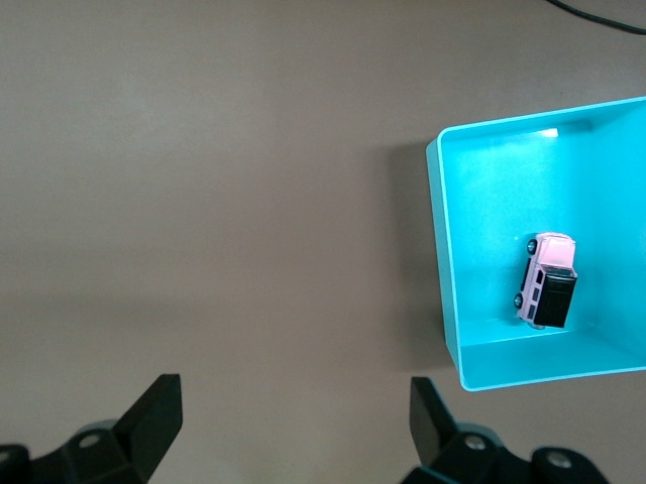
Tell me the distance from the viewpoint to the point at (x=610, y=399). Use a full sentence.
The z-distance from the camera to the point at (x=610, y=399) is 589 mm.
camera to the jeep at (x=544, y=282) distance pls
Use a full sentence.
Seen from the camera, the jeep at (x=544, y=282) lies at a depth of 509 mm.
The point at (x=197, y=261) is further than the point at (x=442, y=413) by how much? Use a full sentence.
The point at (x=197, y=261) sits deeper in the scene than the point at (x=442, y=413), by 445 mm.
